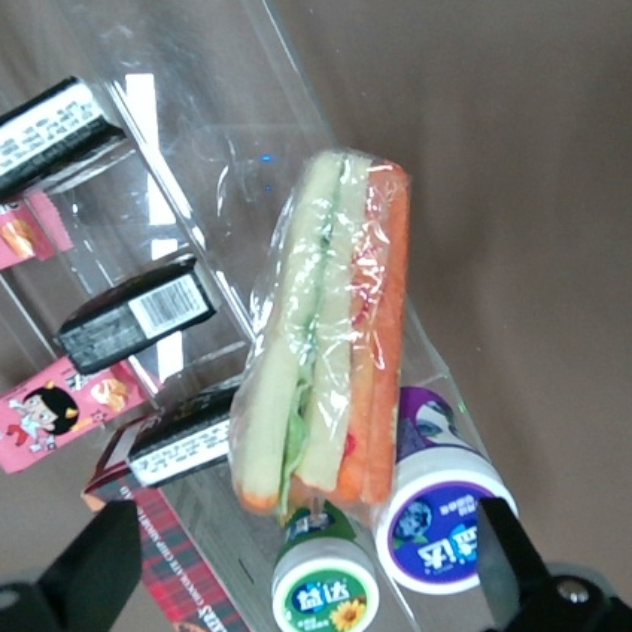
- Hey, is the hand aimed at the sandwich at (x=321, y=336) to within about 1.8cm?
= Nope.
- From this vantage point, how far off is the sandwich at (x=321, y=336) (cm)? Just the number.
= 19.3
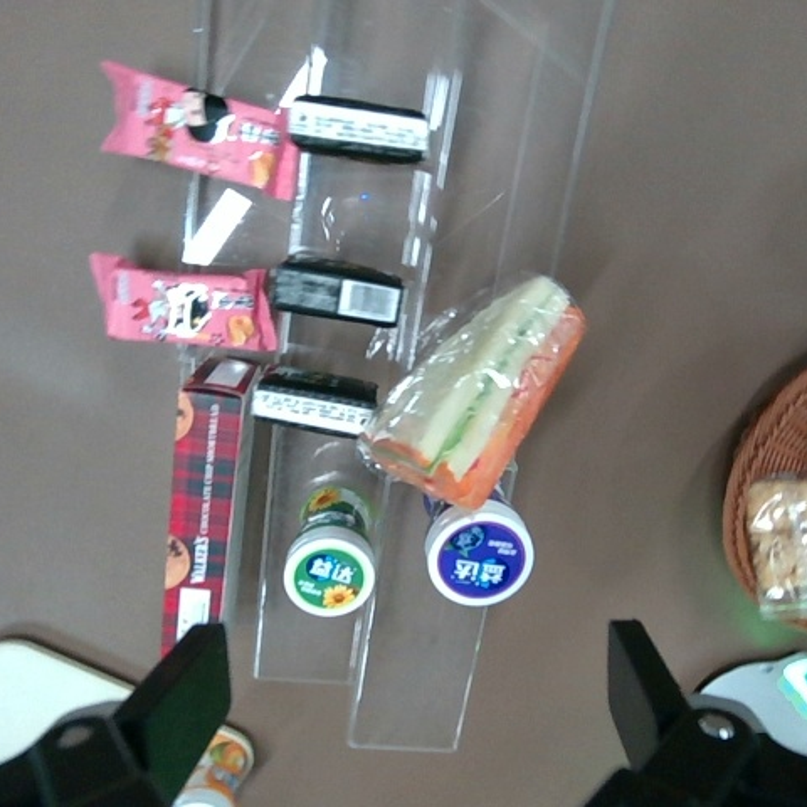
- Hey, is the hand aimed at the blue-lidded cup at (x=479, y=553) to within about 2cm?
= Nope.
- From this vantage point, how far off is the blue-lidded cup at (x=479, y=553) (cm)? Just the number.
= 32.8
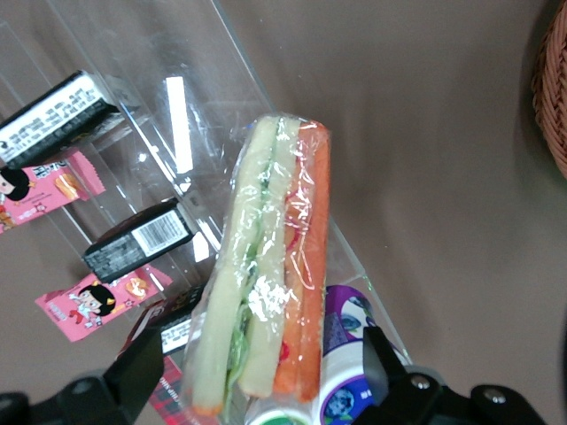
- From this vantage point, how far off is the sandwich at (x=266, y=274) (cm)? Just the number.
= 14.2
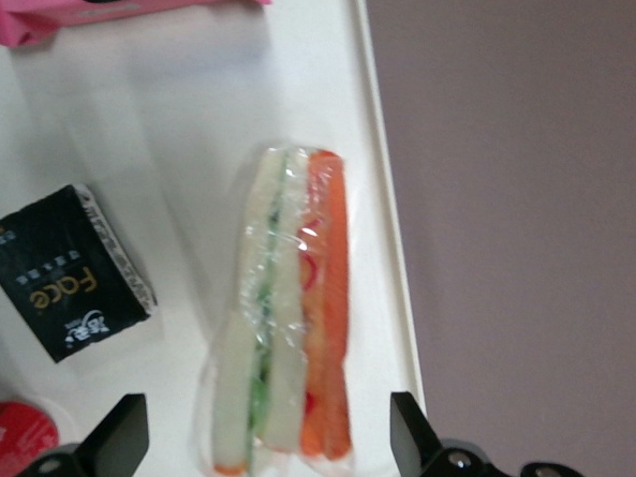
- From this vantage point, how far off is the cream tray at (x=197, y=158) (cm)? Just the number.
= 21.4
